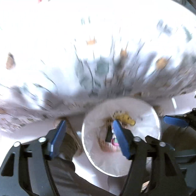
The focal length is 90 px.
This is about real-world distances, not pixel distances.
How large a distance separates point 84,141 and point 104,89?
0.171 m

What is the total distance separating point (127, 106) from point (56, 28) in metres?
0.316

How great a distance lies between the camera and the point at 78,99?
13.9 cm

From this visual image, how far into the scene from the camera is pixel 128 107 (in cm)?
32.6

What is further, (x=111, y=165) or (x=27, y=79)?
(x=111, y=165)

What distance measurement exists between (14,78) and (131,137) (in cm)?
16.4

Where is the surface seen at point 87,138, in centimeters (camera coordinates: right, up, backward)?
(-3.0, -12.2, -26.5)

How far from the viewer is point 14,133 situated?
48.3cm

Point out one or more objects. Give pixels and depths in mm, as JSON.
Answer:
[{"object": "flower-patterned tablecloth", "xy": [90, 72], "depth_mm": 101}, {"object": "white trash bin", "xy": [143, 123], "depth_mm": 320}]

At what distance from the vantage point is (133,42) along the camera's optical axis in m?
0.081

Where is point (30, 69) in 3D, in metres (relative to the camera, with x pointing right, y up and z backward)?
(-0.082, 0.036, -0.088)

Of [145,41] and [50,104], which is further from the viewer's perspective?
[50,104]

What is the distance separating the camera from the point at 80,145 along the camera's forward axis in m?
0.495

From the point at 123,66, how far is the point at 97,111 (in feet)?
0.650

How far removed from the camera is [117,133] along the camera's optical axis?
0.328ft

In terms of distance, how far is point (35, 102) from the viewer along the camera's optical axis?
0.401 ft

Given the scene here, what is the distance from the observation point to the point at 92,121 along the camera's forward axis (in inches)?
11.74

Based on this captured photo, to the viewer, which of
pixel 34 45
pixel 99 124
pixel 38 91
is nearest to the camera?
pixel 34 45
